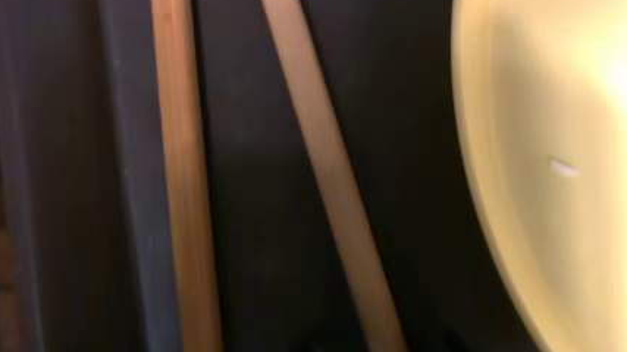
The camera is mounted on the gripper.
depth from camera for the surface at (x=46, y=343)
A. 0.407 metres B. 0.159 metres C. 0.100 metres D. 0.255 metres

C.

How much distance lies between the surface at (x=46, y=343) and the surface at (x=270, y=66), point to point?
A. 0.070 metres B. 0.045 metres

A.

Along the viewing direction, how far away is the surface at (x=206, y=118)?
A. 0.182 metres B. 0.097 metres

B.

